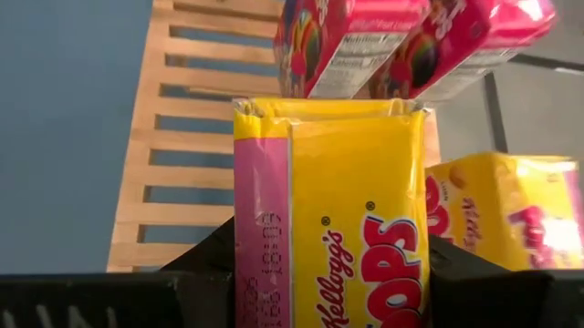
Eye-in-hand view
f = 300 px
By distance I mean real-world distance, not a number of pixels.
Euclidean point (537, 141)–point (114, 77): 80.1 inches
point (114, 77) depth (from camera): 15.6 inches
depth of point (415, 56): 7.9 inches
point (537, 141) distance from viewpoint: 64.3 inches
distance camera to point (157, 227): 8.3 inches
